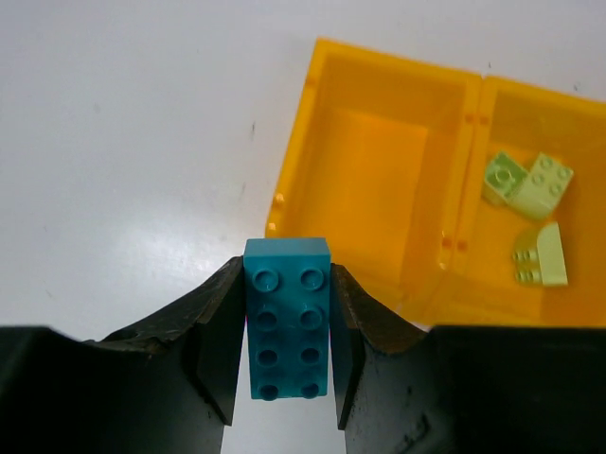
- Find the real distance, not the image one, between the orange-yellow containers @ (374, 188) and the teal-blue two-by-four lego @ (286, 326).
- ~0.208 m.
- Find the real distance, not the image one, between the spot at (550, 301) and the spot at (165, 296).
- ~0.313 m.
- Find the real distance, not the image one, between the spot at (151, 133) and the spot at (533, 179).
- ~0.326 m.
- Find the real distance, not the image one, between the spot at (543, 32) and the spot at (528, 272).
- ~0.234 m.
